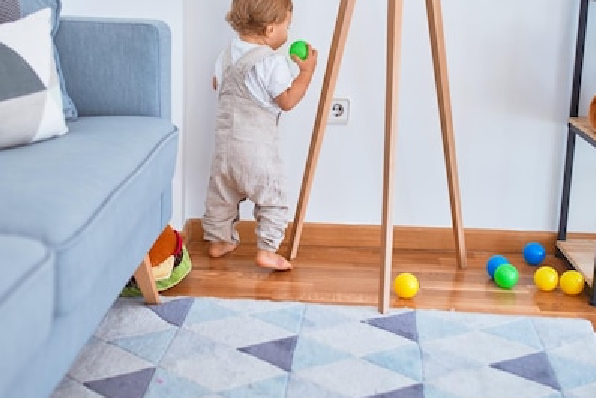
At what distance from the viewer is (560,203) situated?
9.23 ft

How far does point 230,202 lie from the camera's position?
8.77 feet

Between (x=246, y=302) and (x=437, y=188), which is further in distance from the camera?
(x=437, y=188)

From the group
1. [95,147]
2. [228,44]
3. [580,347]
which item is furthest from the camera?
[228,44]

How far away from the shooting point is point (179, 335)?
2.13 meters

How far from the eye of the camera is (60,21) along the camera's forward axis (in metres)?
2.12

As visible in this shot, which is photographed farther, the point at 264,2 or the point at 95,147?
the point at 264,2

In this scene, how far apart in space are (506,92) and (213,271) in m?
1.03

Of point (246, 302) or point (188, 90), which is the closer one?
point (246, 302)

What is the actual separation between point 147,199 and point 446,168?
3.44 feet

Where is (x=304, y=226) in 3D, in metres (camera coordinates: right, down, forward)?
(0.02, 0.08, 2.85)

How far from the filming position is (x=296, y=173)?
282cm

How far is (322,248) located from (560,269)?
72 centimetres

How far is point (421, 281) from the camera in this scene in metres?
2.57

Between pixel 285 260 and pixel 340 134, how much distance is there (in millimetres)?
434

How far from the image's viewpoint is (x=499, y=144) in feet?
9.11

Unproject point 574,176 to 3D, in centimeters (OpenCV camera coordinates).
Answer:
(86, -7, 280)

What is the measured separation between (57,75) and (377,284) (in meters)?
1.06

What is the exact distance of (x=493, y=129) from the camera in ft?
9.07

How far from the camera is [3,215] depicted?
138cm

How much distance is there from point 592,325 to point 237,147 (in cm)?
107

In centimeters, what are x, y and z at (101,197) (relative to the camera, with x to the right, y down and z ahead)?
(-34, 0, 157)

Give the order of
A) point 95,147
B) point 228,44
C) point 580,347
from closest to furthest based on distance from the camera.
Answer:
1. point 95,147
2. point 580,347
3. point 228,44
